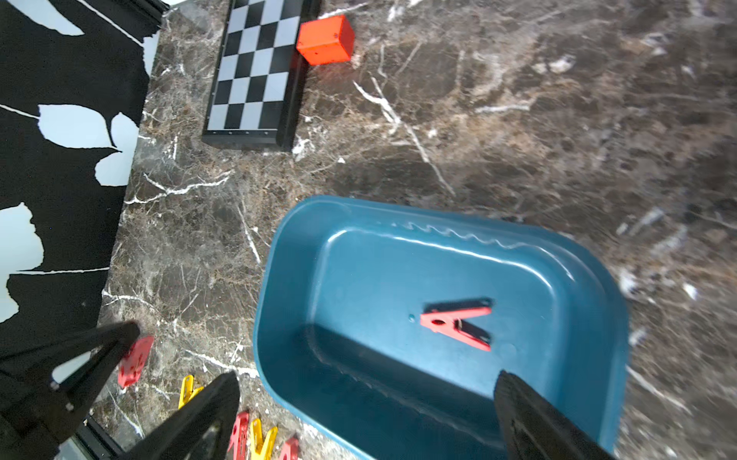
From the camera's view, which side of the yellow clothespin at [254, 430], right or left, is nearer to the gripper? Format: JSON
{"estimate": "right"}

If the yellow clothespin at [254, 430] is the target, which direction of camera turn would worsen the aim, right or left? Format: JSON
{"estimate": "right"}

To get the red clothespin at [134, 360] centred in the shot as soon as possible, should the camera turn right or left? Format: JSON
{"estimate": "left"}

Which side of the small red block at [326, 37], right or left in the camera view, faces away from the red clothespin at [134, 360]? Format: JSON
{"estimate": "right"}

